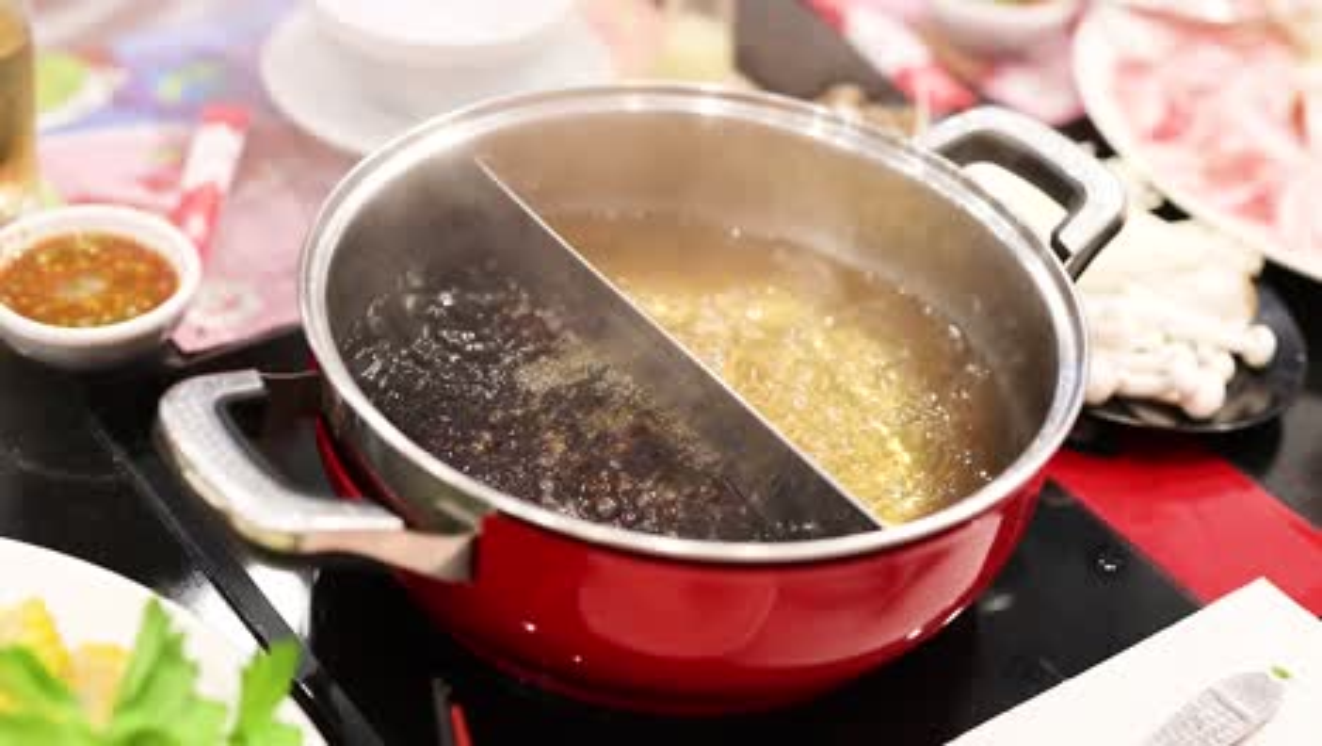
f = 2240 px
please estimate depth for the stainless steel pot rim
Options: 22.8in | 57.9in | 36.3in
36.3in
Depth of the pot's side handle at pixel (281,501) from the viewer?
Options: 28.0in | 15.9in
28.0in
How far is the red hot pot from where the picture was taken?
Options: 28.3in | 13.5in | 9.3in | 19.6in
28.3in
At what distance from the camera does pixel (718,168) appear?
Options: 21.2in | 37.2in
37.2in
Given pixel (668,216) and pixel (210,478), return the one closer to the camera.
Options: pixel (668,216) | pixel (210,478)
pixel (210,478)
